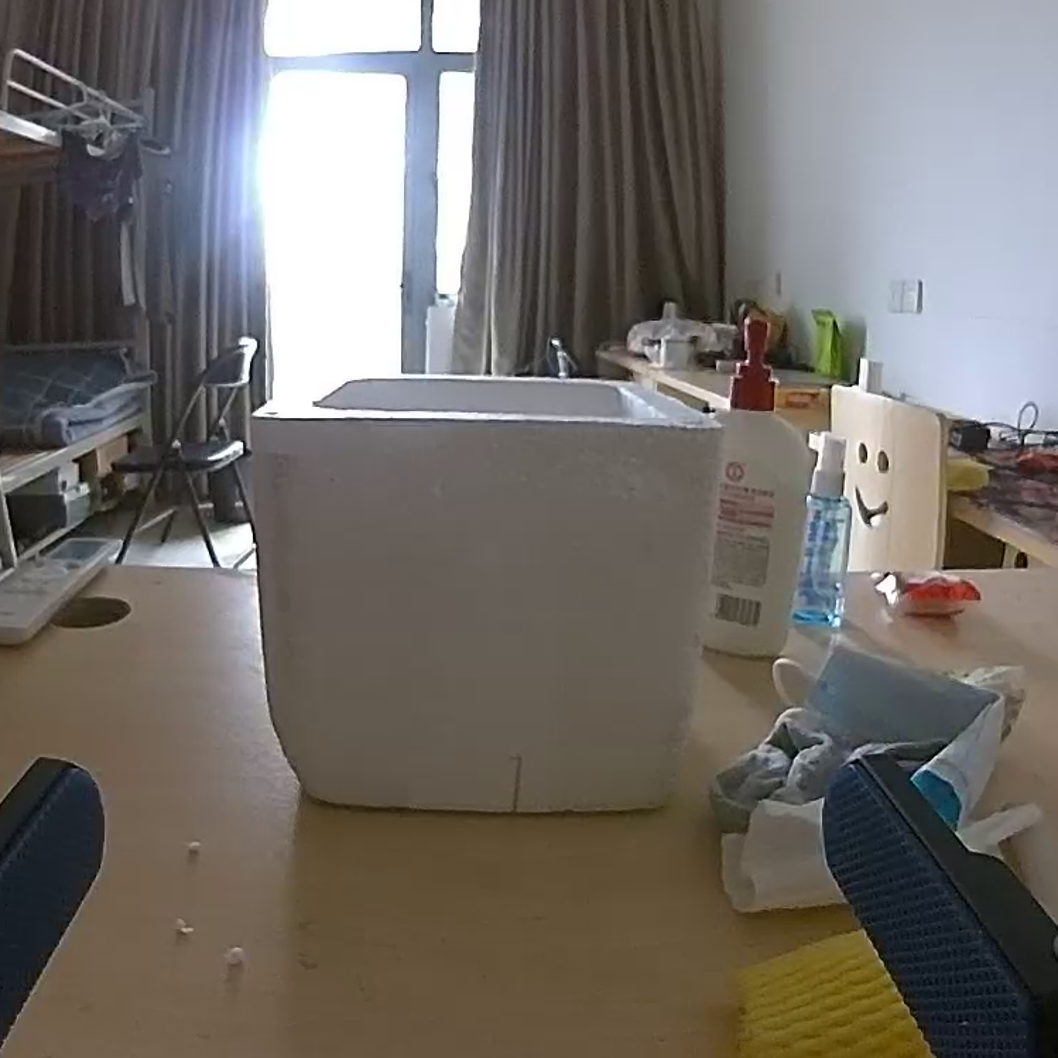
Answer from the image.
Operator: I'm trying to figure out the layout here. Is the white remote on the left or the right of the white foam box at (x=482, y=561) in the photo?
Robot: left
Operator: Would you say the white foam box at (x=482, y=561) is wider than 10 centimeters? Answer yes or no.
Robot: yes
Operator: If the gripper picked up the white remote, would it bring it closer to the camera or farther from the camera to place it at the white foam box at (x=482, y=561)?
Robot: closer
